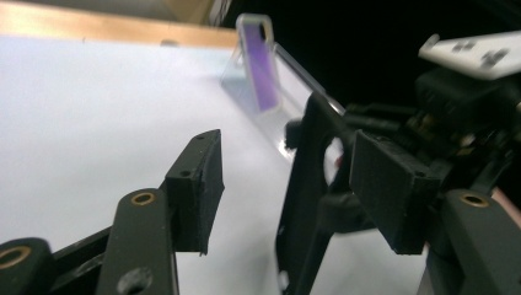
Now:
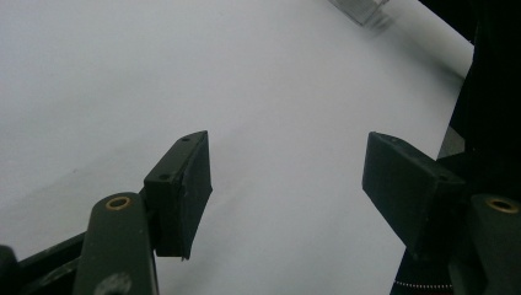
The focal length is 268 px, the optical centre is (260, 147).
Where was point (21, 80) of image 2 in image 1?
out of view
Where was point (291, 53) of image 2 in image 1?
[242, 241]
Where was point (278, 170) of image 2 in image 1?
out of view
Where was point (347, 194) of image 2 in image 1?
out of view
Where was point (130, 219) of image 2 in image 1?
on the gripper
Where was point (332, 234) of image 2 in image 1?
out of view
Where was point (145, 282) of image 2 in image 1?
on the gripper
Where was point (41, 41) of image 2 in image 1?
out of view
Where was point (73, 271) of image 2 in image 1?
on the gripper
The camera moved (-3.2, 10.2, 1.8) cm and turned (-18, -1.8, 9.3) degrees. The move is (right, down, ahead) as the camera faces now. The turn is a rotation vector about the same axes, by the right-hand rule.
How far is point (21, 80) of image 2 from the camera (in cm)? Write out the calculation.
Match in image 1: out of view, so can't triangulate
Depth by eye ≈ 15.3 cm
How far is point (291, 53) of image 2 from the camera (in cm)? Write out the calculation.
Match in image 1: (242, 241)
Lens distortion: small
With the camera's turn undone = (242, 241) rotated by (18, 1.8, -9.3) degrees = (259, 154)
Disparity in y = 154 - 53 = 101 px
Pixels from centre = 154 - 147 = 7 px
Depth = (focal length * move down - pixels from centre * move ahead) / disparity = (268 * 10.2 - 7 * 1.8) / 101 = (2733.6 - 12.6) / 101 = 2721 / 101 = 26.9 cm
